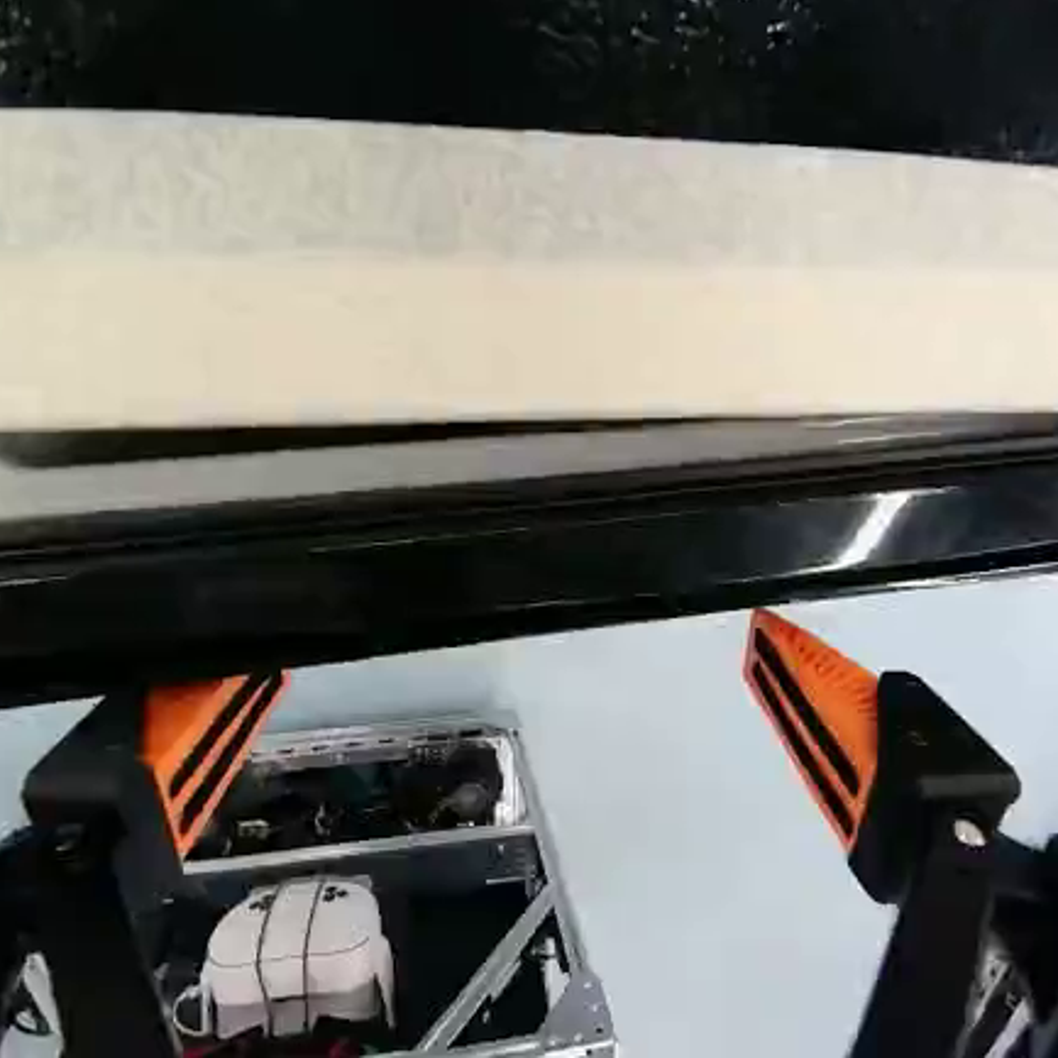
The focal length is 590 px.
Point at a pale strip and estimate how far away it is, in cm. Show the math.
Position in the image: (438, 226)
Endpoints: (484, 131), (487, 422)
Span in pixels = sqrt((487 - 484)**2 + (422 - 131)**2) = 291 px
Real span ~ 5.1 cm
Depth = focal length * real span / span in pixels = 590 * 5.1 / 291 = 10.3 cm
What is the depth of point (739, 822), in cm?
113.8
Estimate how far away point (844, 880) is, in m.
1.22
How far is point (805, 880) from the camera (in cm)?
119.5
